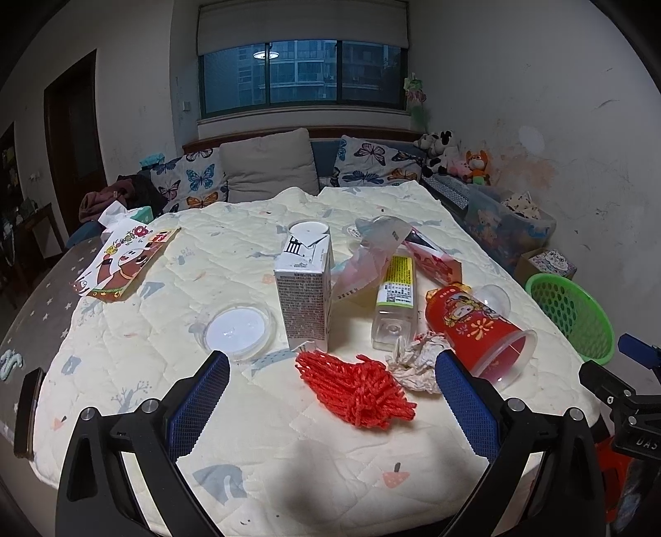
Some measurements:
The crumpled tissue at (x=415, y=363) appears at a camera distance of 0.21 m.
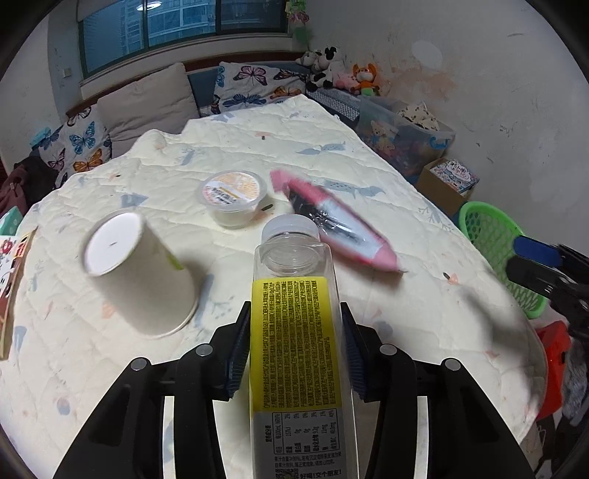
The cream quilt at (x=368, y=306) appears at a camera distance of 0.18 m.
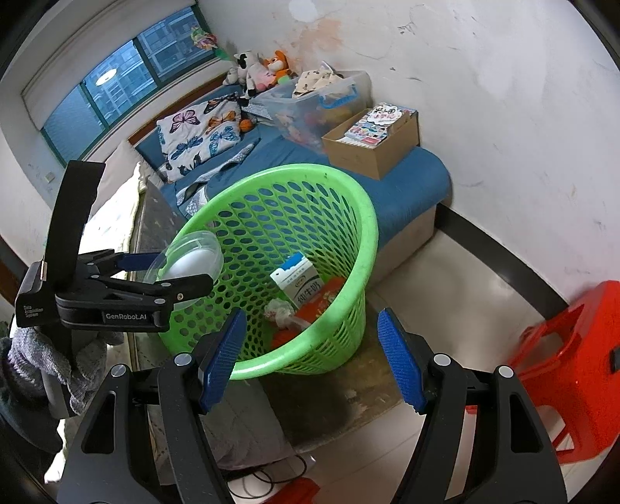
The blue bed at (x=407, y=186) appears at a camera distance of 0.63 m.
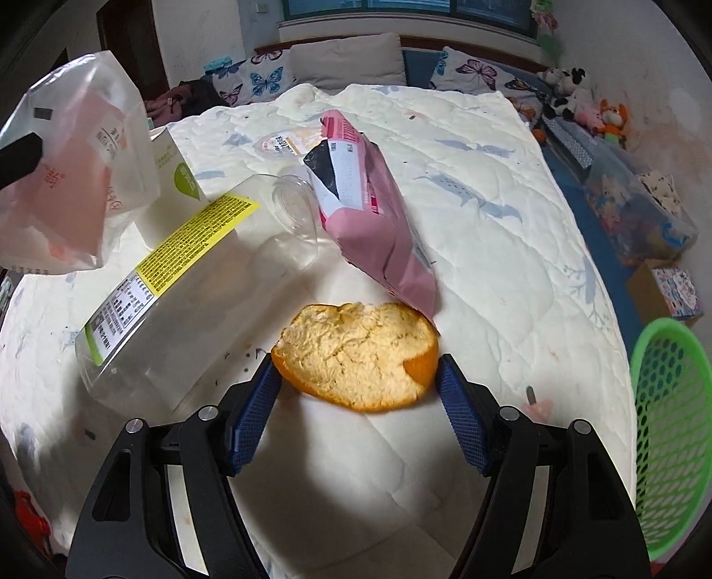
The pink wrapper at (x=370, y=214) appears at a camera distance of 0.09 m.
